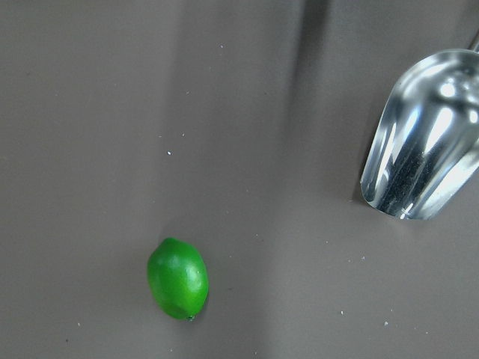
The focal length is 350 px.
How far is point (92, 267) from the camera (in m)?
0.353
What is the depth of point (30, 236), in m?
0.361
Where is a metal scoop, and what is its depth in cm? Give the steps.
Pixel: (423, 157)
Endpoints: (404, 218), (460, 49)
Span in the image = √((460 - 404)² + (218 - 49)²) = 178 px
Physical span ≈ 15.0 cm
Distance from the camera = focal length × physical span / span in the image = 350 × 15.0 / 178 = 29.5 cm
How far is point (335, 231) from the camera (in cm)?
32.7
